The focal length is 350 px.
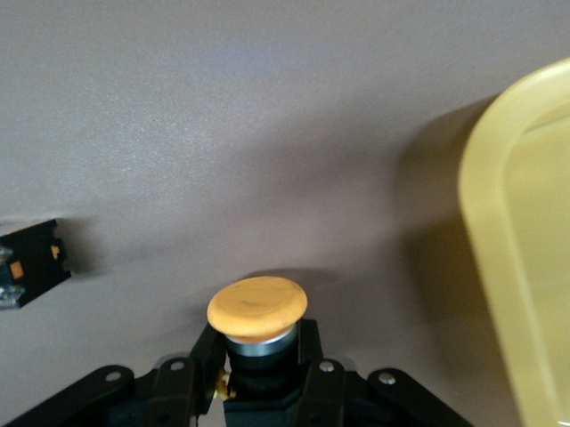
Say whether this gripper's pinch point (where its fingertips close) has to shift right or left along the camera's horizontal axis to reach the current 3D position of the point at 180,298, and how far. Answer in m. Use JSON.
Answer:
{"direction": "left", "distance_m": 0.041}

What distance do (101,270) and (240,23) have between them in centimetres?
13.0

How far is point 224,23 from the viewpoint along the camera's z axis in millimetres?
141

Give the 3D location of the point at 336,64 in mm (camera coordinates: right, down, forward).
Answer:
(20, -62, 142)

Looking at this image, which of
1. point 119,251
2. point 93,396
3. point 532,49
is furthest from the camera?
point 119,251

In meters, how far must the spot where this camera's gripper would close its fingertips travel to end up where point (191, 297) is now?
0.04

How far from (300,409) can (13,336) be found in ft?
0.55

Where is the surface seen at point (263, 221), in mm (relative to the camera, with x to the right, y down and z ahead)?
(-11, 3, 157)

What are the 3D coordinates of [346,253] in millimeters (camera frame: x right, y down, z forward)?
(27, 18, 158)

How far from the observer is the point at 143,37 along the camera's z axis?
0.470 ft

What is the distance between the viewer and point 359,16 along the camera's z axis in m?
0.14

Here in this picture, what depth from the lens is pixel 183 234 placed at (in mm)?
160

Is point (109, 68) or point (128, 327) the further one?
point (128, 327)

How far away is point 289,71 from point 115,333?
0.15 metres

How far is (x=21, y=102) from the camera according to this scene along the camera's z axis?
151mm

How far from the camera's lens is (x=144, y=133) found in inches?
5.97

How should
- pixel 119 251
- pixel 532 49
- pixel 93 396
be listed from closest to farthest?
pixel 93 396 → pixel 532 49 → pixel 119 251

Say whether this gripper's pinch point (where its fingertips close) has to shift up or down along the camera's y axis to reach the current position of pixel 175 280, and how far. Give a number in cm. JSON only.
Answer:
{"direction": "up", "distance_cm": 2.8}

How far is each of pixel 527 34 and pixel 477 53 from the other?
2.0cm

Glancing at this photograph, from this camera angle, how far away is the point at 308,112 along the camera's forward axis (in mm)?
147

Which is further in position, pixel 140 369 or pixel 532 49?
pixel 140 369

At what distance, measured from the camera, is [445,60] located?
0.14m

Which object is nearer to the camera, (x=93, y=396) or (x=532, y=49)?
(x=93, y=396)

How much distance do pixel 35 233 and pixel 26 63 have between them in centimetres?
7.4

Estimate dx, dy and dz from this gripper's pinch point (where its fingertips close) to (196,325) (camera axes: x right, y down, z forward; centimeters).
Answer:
(-3.4, -0.5, 0.6)

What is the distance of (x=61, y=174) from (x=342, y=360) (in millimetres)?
159

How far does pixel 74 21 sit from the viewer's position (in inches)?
5.64
